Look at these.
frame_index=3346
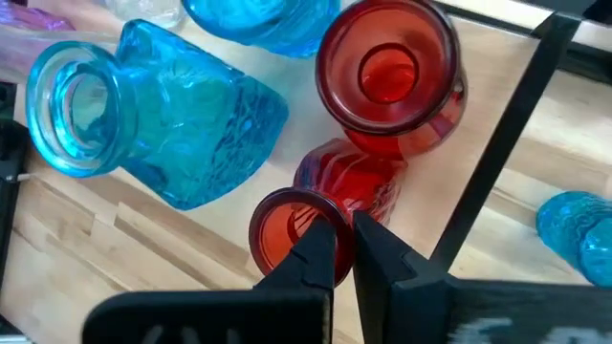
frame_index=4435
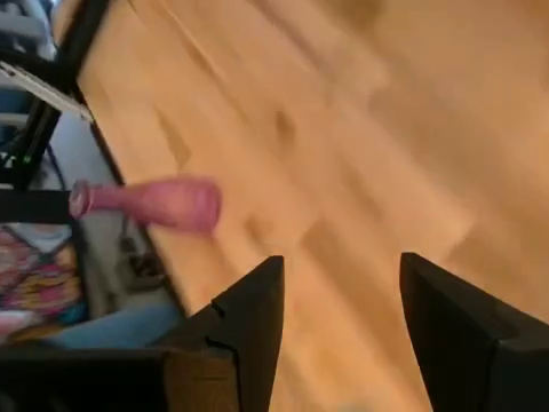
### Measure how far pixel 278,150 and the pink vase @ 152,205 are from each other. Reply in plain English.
The distance separating pixel 278,150 and the pink vase @ 152,205 is roughly 14.4 cm.

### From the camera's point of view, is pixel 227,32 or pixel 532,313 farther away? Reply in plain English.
Measured from the camera, the farther of pixel 532,313 and pixel 227,32 is pixel 227,32.

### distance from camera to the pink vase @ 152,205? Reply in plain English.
The pink vase @ 152,205 is at a depth of 40.1 cm.

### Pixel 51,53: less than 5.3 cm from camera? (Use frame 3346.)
Nope.

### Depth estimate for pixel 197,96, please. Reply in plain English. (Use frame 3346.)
Pixel 197,96 is at a depth of 12.4 cm.

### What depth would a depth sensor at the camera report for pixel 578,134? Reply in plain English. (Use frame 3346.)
Pixel 578,134 is at a depth of 28.2 cm.

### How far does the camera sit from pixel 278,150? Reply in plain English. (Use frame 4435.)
In camera coordinates, pixel 278,150 has a depth of 39.5 cm.

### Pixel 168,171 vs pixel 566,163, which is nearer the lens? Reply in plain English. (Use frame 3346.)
Measured from the camera, the closer of pixel 168,171 and pixel 566,163 is pixel 168,171.

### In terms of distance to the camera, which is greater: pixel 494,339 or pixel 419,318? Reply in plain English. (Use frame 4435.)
In terms of distance to the camera, between pixel 494,339 and pixel 419,318 the larger belongs to pixel 419,318.

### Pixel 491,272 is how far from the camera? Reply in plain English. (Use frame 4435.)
The depth of pixel 491,272 is 25.9 cm.

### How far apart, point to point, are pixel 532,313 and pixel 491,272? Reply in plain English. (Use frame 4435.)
The distance from pixel 532,313 to pixel 491,272 is 3.7 cm.

